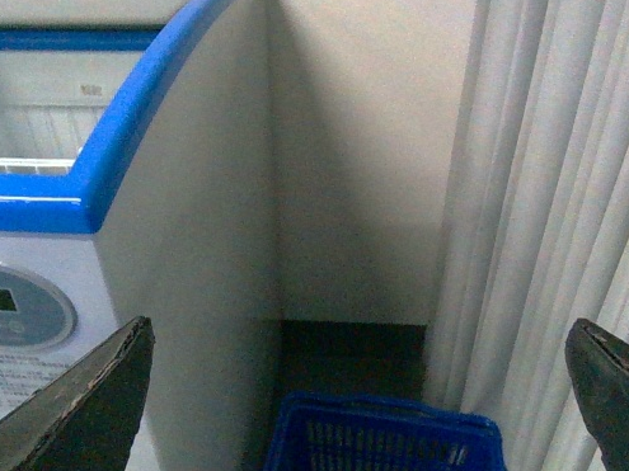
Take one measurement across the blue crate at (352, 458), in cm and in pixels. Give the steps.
Real size ≈ 30.7 cm
Opposite edges: (268, 457), (502, 457)
Size in pixels = 502 − 268 = 234 px
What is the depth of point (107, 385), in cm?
8.0
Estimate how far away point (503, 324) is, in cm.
62.5
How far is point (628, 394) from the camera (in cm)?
8.1
